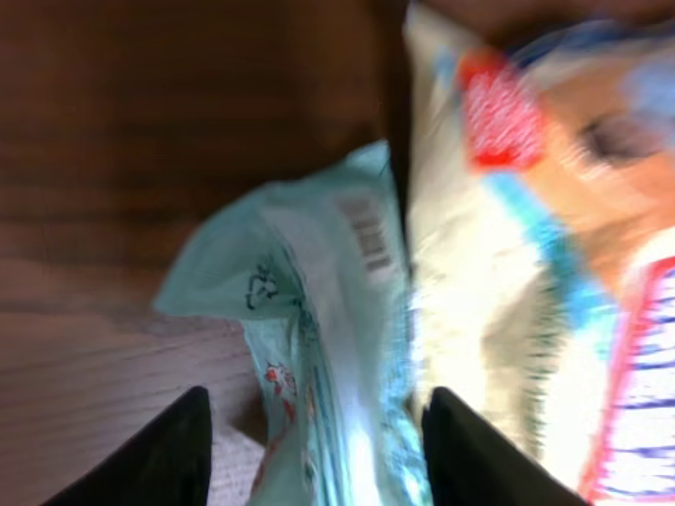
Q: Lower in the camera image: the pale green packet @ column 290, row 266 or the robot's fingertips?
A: the robot's fingertips
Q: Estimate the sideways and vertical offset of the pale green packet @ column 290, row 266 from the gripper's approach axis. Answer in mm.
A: left 5 / up 22
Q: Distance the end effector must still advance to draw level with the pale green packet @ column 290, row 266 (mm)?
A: 25
